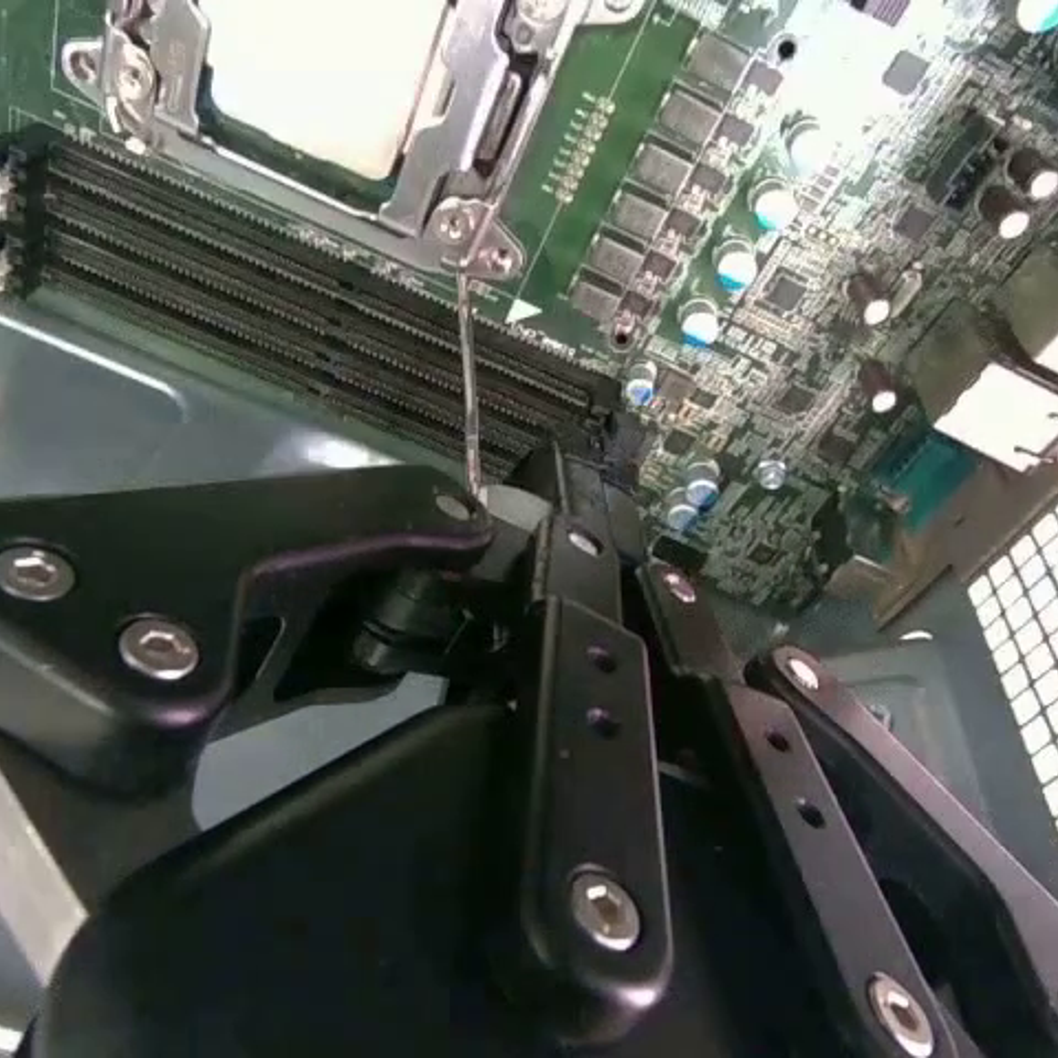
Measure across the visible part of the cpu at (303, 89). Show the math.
True span ≈ 4.0 cm
Opposite edges: (212, 89), (415, 89)
Span in pixels = 415 - 212 = 203 px
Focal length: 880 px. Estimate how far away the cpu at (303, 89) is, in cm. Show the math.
Depth = focal length * true span / span in pixels = 880 * 4.0 / 203 = 17.3 cm
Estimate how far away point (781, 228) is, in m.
0.173
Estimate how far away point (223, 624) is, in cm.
7.4
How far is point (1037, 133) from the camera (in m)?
0.162
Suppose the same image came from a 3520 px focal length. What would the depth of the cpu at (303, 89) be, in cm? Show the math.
Depth = focal length * true span / span in pixels = 3520 * 4.0 / 203 = 69.4 cm
